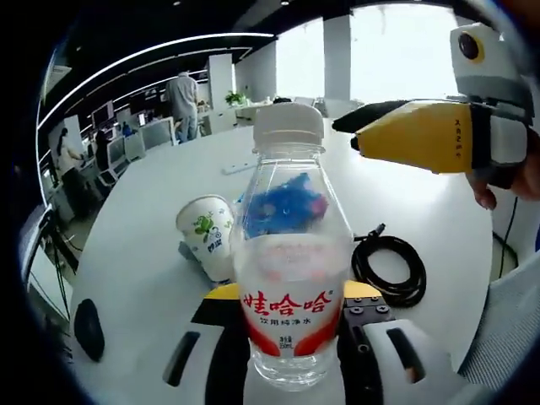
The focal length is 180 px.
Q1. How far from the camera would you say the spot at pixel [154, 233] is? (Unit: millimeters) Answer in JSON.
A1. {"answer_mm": 255}

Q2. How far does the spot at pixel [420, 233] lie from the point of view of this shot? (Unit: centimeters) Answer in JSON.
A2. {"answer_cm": 24.2}

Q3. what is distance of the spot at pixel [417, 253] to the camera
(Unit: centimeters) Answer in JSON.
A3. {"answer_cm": 19.6}

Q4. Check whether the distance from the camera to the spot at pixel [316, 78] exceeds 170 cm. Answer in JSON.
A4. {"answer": true}

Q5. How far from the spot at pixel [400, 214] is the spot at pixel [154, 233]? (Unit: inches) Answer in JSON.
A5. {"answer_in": 17.8}

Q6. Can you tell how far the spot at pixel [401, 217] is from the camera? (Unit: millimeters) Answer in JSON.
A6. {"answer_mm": 278}

